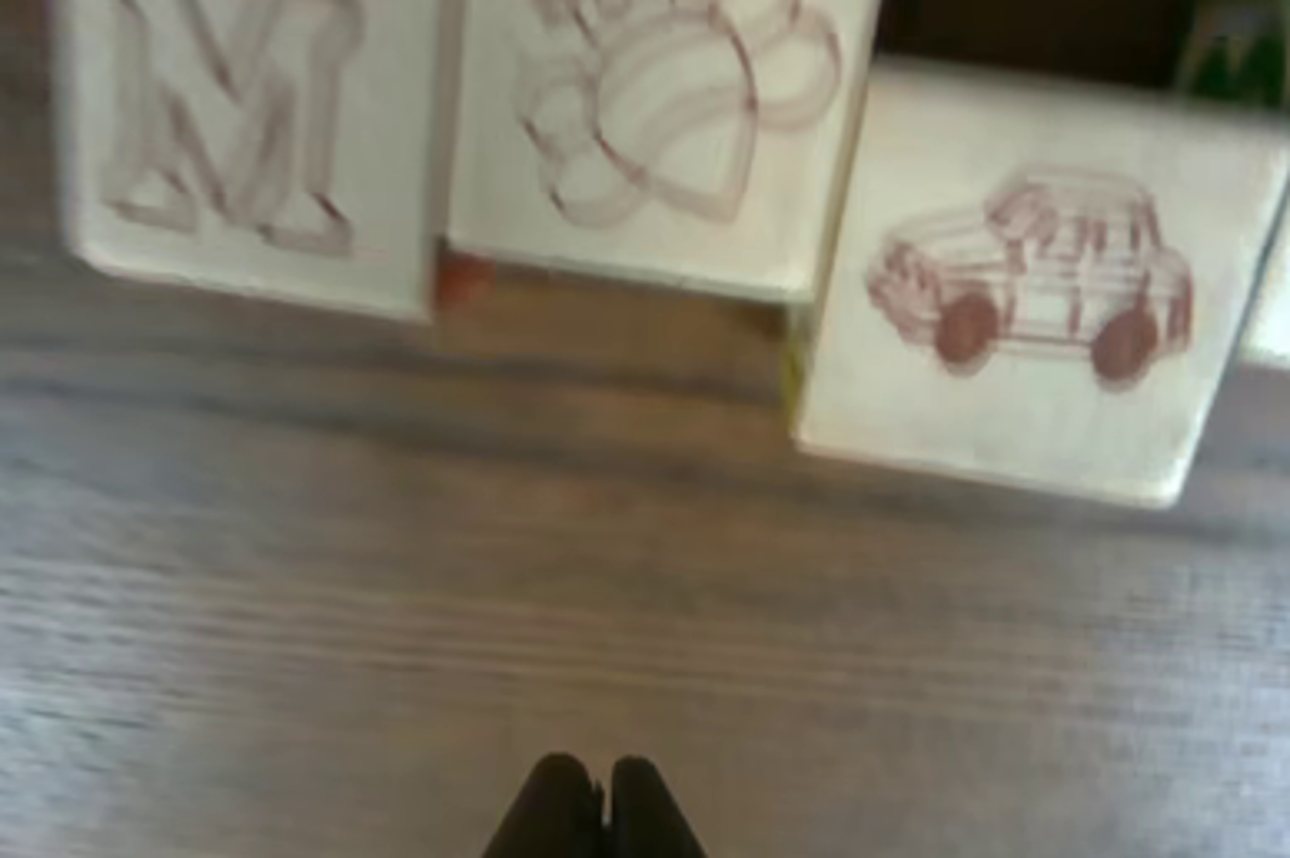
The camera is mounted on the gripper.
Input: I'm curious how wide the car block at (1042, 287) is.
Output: 1.2 inches wide.
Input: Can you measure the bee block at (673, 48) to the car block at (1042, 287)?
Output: That's roughly 1.3 inches.
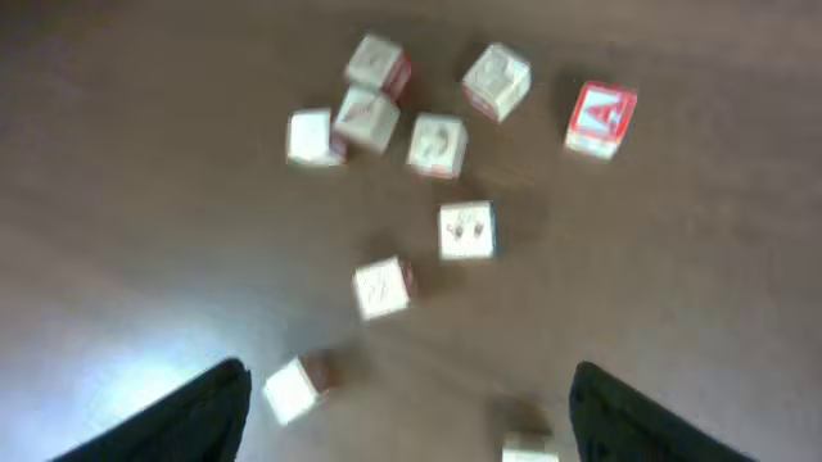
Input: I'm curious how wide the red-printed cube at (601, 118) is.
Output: 1.3 inches wide.
